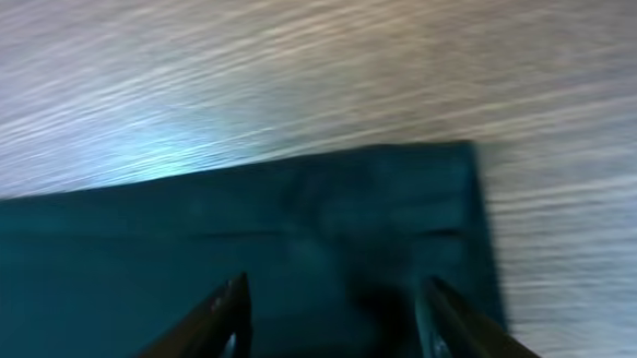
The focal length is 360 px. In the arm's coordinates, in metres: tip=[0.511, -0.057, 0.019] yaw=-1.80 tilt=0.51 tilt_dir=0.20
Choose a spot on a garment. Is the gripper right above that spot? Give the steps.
Garment: at (343, 223)
Going straight down, the gripper lands at: (360, 264)
Gap right in the image ~ -0.006 m
Gap up in the image ~ 0.014 m
Image right, in the arm's axes = (cos(yaw), sin(yaw)) = (cos(-1.80), sin(-1.80)) = (-0.227, -0.974)
Image up, in the arm's axes = (-sin(yaw), cos(yaw)) = (0.974, -0.227)
Move = gap right * image right + gap up * image up = -0.006 * (-0.227, -0.974) + 0.014 * (0.974, -0.227) = (0.015, 0.003) m
New position = tip + move = (0.511, -0.057) + (0.015, 0.003) = (0.526, -0.054) m
Length of the move = sqrt(0.015**2 + 0.003**2) = 0.015 m
Lined up (within 0.02 m)? 0.015 < 0.02, so yes
